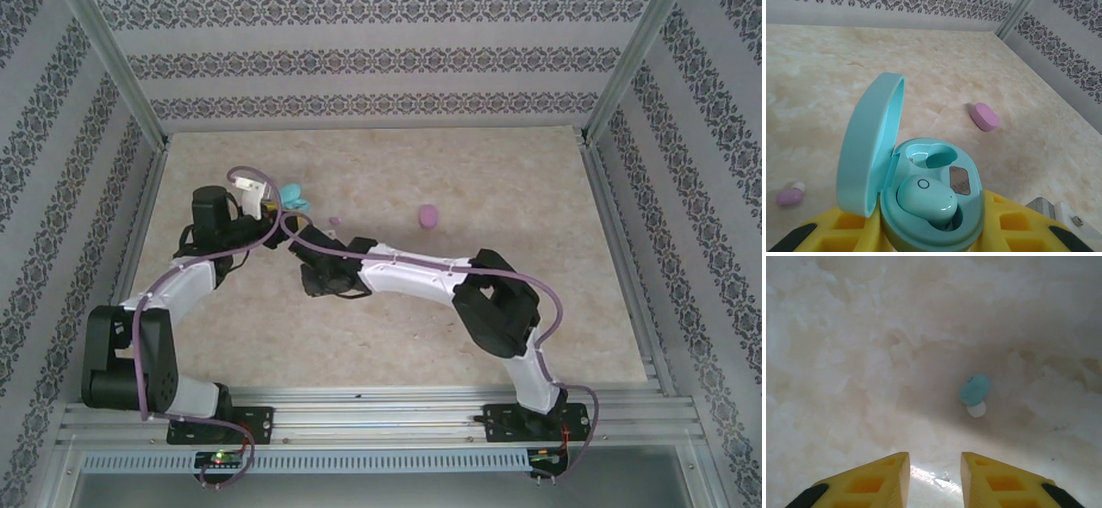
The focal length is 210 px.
how far till the fingertips are even with the loose earbud @ (974, 392)
Roughly is fine.
Answer: approx. 0.05 m
Does the loose earbud @ (974, 392) appear on the left or right relative to the tool tip?
Answer: right
On the wrist camera, does the arm need to shift up or down to be pointed dead at the loose earbud @ (974, 392)?
Answer: up
